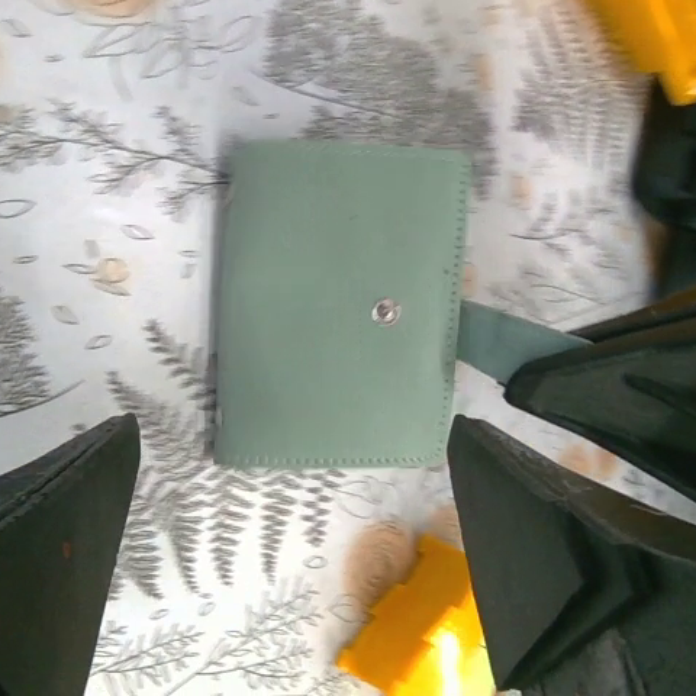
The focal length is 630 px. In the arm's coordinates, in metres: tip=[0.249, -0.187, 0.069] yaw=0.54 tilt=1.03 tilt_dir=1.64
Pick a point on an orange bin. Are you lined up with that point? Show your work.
Orange bin: at (693, 39)
Going straight down, the gripper lands at: (181, 413)
Offset right in the picture ≈ 0.277 m
Offset up in the picture ≈ 0.187 m
Picture right, in the arm's axes = (cos(yaw), sin(yaw)) = (cos(0.54), sin(0.54)) = (0.858, 0.514)
Picture up, in the arm's axes = (-sin(yaw), cos(yaw)) = (-0.514, 0.858)
Move = offset right * picture right + offset up * picture up = 0.277 * (0.858, 0.514) + 0.187 * (-0.514, 0.858) = (0.142, 0.303) m
Goal = tip + move = (0.249, -0.187) + (0.142, 0.303) = (0.391, 0.116) m
Distance to move = sqrt(0.142^2 + 0.303^2) = 0.335 m
Lined up (within 0.02 m)? 0.335 >= 0.02, so no
